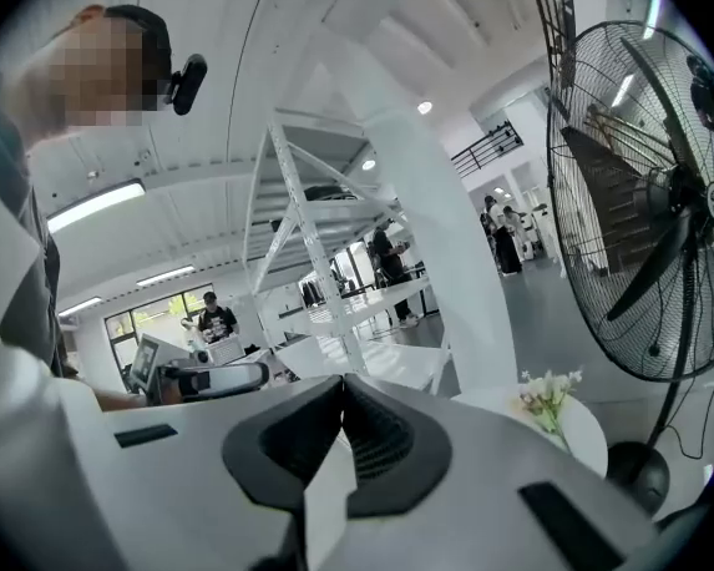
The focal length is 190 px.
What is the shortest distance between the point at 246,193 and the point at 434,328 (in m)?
3.239

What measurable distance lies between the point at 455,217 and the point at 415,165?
0.884ft

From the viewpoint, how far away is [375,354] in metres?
1.268

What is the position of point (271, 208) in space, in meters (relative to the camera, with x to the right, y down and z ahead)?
(-0.637, -0.574, 1.263)

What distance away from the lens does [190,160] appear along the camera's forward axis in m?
1.320

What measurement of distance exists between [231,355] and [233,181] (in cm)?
221.4

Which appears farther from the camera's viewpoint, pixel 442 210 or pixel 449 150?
pixel 449 150

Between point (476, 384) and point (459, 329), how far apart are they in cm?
28.5

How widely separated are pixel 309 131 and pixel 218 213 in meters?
2.705

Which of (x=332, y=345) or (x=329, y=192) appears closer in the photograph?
(x=329, y=192)

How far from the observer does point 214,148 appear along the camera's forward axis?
54.46 inches

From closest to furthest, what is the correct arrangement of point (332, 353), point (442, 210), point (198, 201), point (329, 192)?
point (442, 210)
point (329, 192)
point (332, 353)
point (198, 201)

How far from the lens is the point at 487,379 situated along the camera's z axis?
27.01 inches

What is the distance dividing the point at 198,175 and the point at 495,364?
9.391ft

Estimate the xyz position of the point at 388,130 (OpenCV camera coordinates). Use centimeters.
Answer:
(14.6, -69.2, 69.5)

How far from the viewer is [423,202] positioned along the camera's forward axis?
27.92 inches

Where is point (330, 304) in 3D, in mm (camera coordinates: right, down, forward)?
(-78, 58, 557)

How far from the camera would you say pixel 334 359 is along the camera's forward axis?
1.419m

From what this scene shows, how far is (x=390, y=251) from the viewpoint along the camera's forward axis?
100.35 inches

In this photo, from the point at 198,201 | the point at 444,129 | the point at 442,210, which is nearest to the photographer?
the point at 442,210

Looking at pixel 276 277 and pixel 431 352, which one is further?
pixel 276 277

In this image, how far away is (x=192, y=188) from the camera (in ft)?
5.602

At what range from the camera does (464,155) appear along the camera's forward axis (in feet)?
15.187
